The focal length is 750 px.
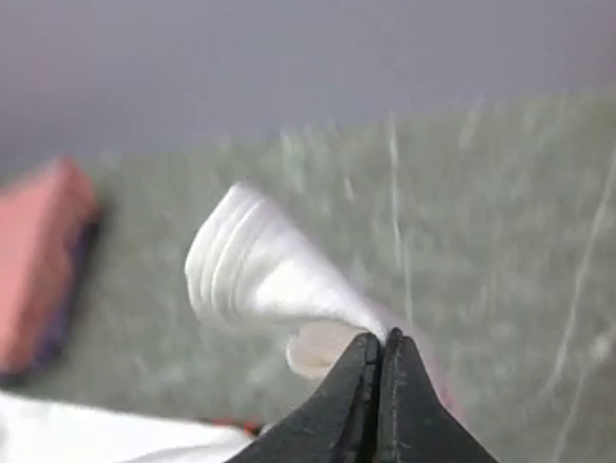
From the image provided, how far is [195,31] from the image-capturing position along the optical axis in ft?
2.417

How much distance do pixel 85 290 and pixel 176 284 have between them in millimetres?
110

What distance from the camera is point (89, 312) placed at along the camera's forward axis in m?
0.769

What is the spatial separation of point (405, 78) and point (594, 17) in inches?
7.31

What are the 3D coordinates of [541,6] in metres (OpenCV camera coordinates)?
(0.199, -0.192, 0.621)

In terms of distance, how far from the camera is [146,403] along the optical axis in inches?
26.39

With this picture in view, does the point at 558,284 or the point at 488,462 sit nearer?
the point at 488,462

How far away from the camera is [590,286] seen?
0.554 meters

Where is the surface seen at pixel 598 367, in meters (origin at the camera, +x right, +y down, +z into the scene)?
(0.210, 0.099, 0.514)

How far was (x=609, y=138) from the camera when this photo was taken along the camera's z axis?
0.628m

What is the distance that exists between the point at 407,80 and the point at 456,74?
0.049 m

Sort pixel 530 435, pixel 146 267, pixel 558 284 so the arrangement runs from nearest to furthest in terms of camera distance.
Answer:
pixel 530 435
pixel 558 284
pixel 146 267

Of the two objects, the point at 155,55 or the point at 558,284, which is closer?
the point at 558,284

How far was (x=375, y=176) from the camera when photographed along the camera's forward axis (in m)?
0.718

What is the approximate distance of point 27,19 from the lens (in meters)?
0.777

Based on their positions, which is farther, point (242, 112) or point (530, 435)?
point (242, 112)

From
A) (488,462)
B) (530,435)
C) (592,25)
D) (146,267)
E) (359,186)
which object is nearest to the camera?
(488,462)

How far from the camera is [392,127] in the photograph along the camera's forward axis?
749 millimetres

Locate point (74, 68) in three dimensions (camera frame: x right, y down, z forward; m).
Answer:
(-0.240, -0.168, 0.818)

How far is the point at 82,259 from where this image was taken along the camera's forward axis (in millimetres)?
809

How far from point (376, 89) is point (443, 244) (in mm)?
190

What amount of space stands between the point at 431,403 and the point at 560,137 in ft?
1.963

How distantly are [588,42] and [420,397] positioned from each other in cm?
61.2
